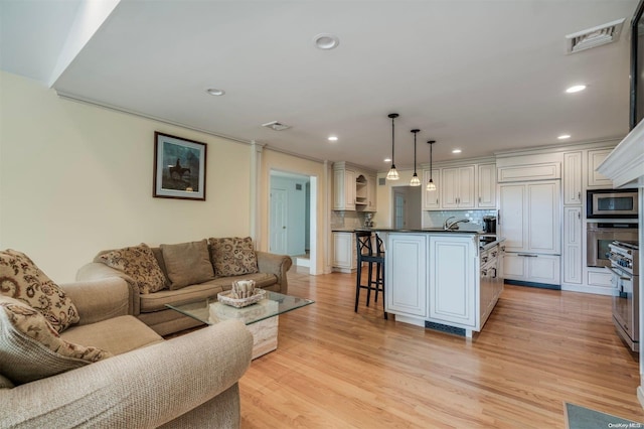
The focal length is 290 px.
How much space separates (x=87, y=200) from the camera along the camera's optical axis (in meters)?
3.06

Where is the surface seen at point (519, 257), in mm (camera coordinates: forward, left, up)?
(5211, -3504, -758)

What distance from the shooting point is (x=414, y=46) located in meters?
2.07

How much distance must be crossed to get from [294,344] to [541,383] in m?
1.96

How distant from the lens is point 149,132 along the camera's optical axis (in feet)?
11.6

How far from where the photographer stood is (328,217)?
6.38 metres

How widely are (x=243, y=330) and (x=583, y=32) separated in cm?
271

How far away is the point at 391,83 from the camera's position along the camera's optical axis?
264 cm

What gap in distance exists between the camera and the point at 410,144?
488cm

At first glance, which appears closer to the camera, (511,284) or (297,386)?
(297,386)

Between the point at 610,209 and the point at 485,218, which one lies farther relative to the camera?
the point at 485,218

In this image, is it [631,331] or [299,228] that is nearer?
[631,331]

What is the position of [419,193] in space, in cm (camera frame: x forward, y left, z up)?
(886, -293, 62)

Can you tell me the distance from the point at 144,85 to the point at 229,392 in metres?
2.71

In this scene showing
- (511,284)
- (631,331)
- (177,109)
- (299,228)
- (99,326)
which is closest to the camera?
(99,326)

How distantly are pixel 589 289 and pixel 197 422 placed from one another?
584 centimetres

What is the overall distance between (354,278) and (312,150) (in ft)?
8.60

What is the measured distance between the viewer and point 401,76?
2.51 m

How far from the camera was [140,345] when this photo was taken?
1668mm

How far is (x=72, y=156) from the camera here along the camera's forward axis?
9.70ft

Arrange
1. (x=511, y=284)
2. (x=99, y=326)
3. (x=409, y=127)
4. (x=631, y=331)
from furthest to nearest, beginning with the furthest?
(x=511, y=284) > (x=409, y=127) > (x=631, y=331) > (x=99, y=326)

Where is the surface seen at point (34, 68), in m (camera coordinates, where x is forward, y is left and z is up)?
(2.58, 2.52, 1.28)

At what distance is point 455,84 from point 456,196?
384cm
